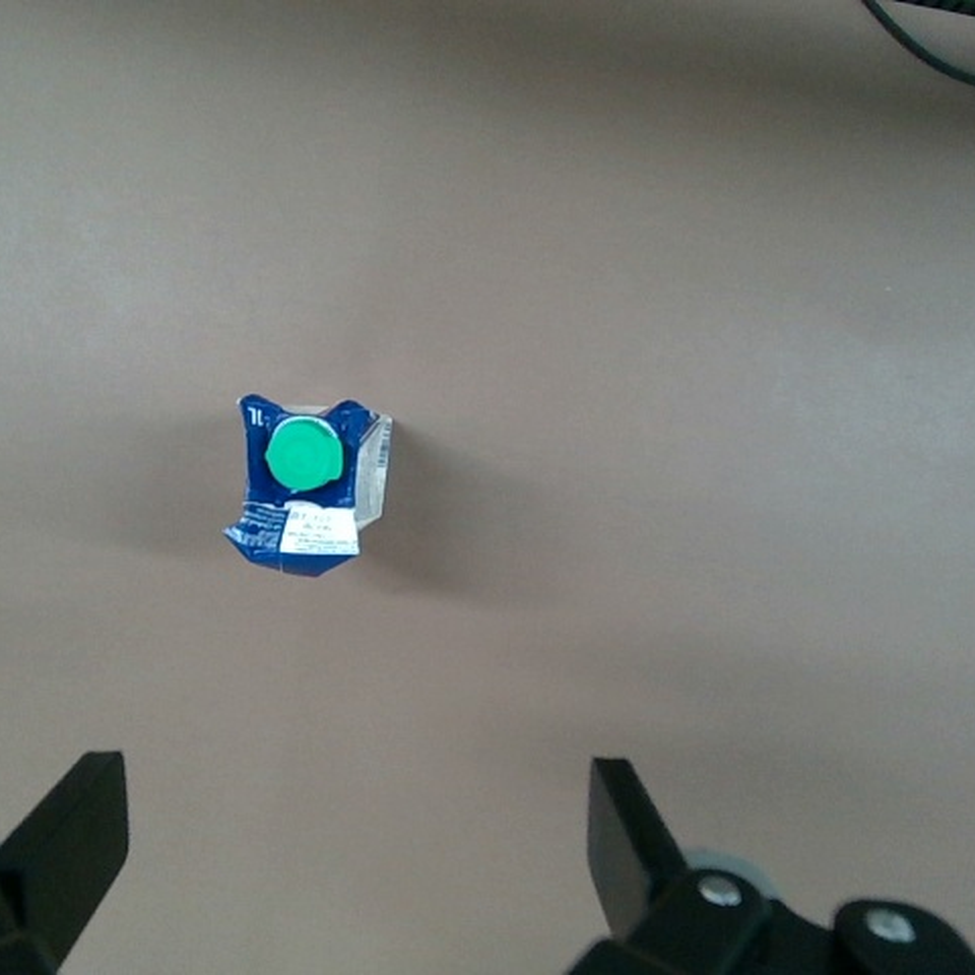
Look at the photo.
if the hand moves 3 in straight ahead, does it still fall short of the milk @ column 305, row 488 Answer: yes
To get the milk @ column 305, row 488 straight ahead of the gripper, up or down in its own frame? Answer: up
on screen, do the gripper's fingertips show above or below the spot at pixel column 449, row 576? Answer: below
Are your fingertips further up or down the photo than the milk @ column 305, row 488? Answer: down
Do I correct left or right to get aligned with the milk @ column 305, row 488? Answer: left
